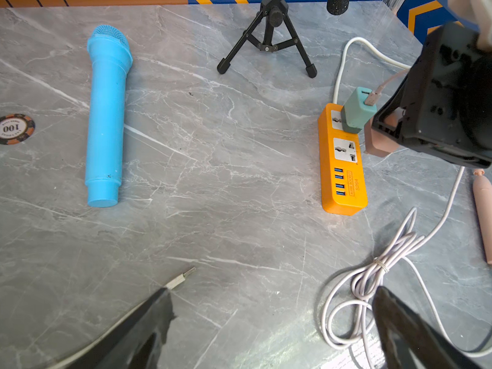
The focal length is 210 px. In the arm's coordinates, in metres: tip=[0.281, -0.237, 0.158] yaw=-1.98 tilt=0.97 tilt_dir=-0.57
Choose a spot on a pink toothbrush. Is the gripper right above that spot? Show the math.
Pink toothbrush: pixel (491, 220)
Going straight down, the gripper lands at: (243, 296)
Gap right in the image ≈ 0.362 m
Gap up in the image ≈ 0.092 m
Image right, in the arm's axes = (cos(yaw), sin(yaw)) = (cos(-1.98), sin(-1.98)) = (-0.398, -0.917)
Image up, in the arm's axes = (-sin(yaw), cos(yaw)) = (0.917, -0.398)
Move = gap right × image right + gap up × image up = 0.362 × (-0.398, -0.917) + 0.092 × (0.917, -0.398) = (-0.060, -0.369) m
New position = tip + move = (0.281, -0.237) + (-0.060, -0.369) = (0.221, -0.606) m
Distance to move = √((-0.060)² + (-0.369)²) = 0.374 m
Lined up (within 0.02 m)? 0.374 ≥ 0.02, so no
